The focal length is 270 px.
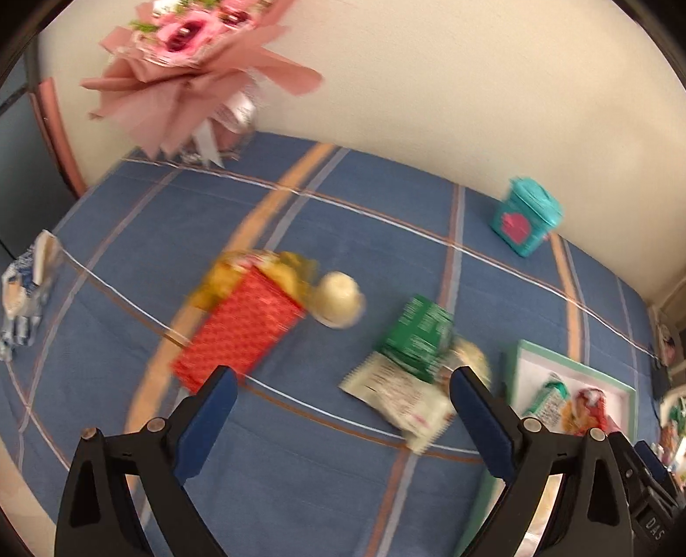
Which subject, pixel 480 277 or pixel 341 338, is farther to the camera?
pixel 480 277

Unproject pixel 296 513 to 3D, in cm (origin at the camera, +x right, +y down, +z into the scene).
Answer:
(-3.5, 17.8, 14.4)

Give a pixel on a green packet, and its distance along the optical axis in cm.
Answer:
[420,338], 20.2 cm

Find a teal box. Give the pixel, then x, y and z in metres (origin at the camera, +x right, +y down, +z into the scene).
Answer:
(527, 217), at (0.240, -0.084, 0.286)

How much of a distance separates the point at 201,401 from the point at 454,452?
211 millimetres

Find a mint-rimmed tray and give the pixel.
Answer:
(576, 375)

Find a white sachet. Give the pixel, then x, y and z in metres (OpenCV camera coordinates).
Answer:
[399,399], at (0.044, 0.094, 0.191)

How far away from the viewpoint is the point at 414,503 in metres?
0.155

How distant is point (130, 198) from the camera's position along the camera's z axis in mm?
312

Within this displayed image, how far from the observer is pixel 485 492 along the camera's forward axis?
0.148 m

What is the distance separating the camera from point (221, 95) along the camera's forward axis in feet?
0.699

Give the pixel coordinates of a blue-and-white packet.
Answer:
[24,295]

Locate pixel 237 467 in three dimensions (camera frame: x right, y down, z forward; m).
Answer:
(-0.083, 0.146, 0.159)

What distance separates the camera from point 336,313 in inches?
9.12

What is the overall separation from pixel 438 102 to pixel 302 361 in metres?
0.417

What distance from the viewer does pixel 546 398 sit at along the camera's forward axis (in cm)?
18.6

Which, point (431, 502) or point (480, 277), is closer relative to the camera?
point (431, 502)

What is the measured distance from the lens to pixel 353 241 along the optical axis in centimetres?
29.4

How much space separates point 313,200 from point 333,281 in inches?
5.80

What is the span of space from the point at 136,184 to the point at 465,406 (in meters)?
0.507

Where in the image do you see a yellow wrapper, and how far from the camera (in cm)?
[283,275], 21.9 cm

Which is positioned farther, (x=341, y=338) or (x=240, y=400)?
(x=341, y=338)

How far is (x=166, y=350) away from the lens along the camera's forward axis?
20.2 cm
